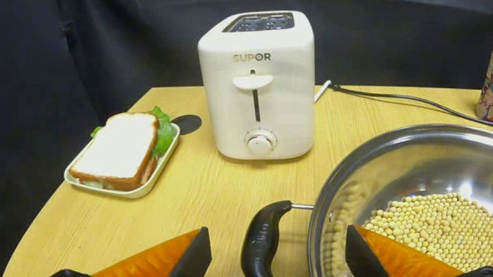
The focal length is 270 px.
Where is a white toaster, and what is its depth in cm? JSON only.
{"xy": [257, 47], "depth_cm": 22.2}
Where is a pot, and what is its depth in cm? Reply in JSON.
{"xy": [435, 157], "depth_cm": 23.1}
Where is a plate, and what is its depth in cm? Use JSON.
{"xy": [142, 189], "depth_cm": 23.8}
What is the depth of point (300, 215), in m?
0.233
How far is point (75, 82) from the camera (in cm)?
46.9
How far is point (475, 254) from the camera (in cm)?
16.0
